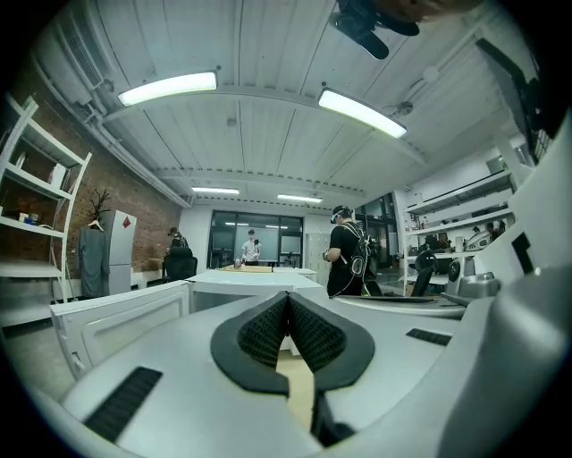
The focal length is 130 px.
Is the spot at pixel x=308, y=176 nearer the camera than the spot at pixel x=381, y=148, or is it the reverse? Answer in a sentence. Looking at the spot at pixel x=308, y=176 and the spot at pixel x=381, y=148, what sits nearer the lens is the spot at pixel x=381, y=148.
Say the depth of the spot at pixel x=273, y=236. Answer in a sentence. The depth at the spot at pixel x=273, y=236 is 5.01 meters.
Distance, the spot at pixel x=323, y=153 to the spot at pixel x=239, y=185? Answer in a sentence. The estimated distance from the spot at pixel x=239, y=185 to the spot at pixel x=323, y=153 is 2.39 meters.
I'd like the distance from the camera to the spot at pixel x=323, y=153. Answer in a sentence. The spot at pixel x=323, y=153 lies at roughly 2.23 meters from the camera.
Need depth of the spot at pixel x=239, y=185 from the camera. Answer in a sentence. The spot at pixel x=239, y=185 lies at roughly 3.53 meters from the camera.
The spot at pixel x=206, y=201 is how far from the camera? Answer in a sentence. The depth at the spot at pixel x=206, y=201 is 4.37 meters.
